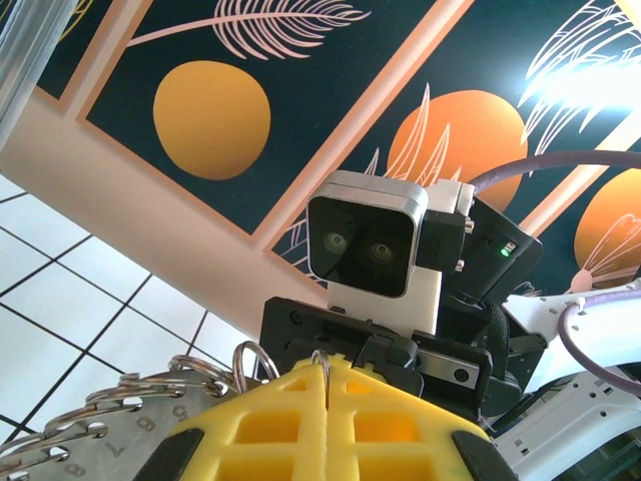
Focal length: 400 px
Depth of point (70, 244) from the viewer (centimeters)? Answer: 52.7 centimeters
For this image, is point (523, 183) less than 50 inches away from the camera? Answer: yes
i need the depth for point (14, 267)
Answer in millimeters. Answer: 438 millimeters
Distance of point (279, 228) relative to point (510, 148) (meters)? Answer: 0.398 meters
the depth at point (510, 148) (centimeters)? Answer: 63.6 centimeters
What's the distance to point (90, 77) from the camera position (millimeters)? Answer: 579 millimeters
